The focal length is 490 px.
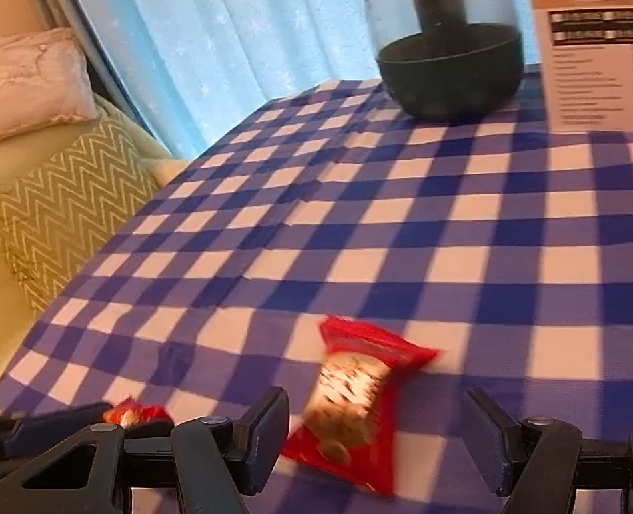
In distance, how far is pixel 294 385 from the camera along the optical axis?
8.66 inches

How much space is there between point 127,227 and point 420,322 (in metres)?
0.317

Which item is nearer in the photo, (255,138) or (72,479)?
(72,479)

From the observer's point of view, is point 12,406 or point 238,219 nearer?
point 12,406

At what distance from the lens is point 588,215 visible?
0.784ft

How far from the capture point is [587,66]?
283 millimetres

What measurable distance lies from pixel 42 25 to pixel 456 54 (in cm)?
141.7

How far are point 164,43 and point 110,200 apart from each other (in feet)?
1.246

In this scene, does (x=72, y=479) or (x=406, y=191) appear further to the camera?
(x=406, y=191)

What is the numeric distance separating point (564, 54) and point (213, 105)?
940mm

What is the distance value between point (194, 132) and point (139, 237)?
0.864 meters

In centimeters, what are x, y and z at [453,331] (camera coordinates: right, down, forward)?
(5.9, 3.3, 21.1)

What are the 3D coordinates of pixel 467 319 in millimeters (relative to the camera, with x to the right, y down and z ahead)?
(67, 28, 214)

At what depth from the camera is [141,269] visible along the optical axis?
36.0 centimetres

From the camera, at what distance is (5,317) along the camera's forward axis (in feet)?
3.356

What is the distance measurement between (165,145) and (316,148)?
3.278 ft

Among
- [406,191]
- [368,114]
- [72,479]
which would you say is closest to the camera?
[72,479]

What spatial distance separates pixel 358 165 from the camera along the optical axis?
0.377 meters

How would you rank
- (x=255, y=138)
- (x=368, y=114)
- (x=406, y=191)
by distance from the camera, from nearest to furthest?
1. (x=406, y=191)
2. (x=368, y=114)
3. (x=255, y=138)

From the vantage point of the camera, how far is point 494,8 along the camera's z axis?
35.2cm

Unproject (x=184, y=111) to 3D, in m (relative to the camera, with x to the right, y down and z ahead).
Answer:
(-0.331, -0.359, 1.178)

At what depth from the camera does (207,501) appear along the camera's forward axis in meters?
0.067

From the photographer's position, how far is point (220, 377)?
24.1cm
